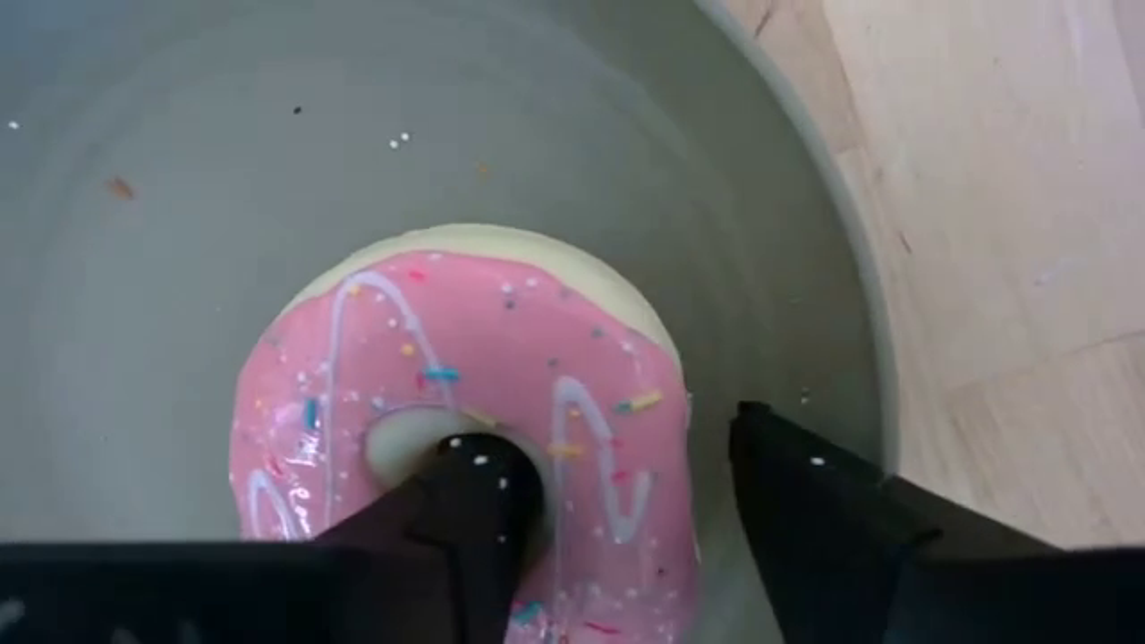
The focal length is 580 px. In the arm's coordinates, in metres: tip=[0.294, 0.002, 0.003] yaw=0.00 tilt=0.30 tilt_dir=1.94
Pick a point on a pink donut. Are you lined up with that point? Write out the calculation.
Pink donut: at (469, 430)
Where the gripper would land: (632, 421)
Offset right in the image ≈ -0.024 m
Offset up in the image ≈ 0.006 m
Image right, in the arm's axes = (cos(yaw), sin(yaw)) = (cos(0.00), sin(0.00)) = (1.000, 0.000)
Image up, in the arm's axes = (-sin(yaw), cos(yaw)) = (0.000, 1.000)
Move = offset right × image right + offset up × image up = -0.024 × (1.000, 0.000) + 0.006 × (0.000, 1.000) = (-0.024, 0.006) m
Goal = tip + move = (0.294, 0.002) + (-0.024, 0.006) = (0.270, 0.008) m
Length of the move = √((-0.024)² + 0.006²) = 0.025 m
Lined up (within 0.02 m)? 0.025 ≥ 0.02, so no
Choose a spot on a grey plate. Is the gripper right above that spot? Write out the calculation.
Grey plate: at (163, 199)
Where the gripper would land: (632, 421)
Offset right in the image ≈ -0.097 m
Offset up in the image ≈ 0.043 m
Image right, in the arm's axes = (cos(yaw), sin(yaw)) = (cos(0.00), sin(0.00)) = (1.000, 0.000)
Image up, in the arm's axes = (-sin(yaw), cos(yaw)) = (0.000, 1.000)
Move = offset right × image right + offset up × image up = -0.097 × (1.000, 0.000) + 0.043 × (0.000, 1.000) = (-0.097, 0.043) m
Goal = tip + move = (0.294, 0.002) + (-0.097, 0.043) = (0.197, 0.045) m
Length of the move = √((-0.097)² + 0.043²) = 0.106 m
Lined up (within 0.02 m)? 0.106 ≥ 0.02, so no
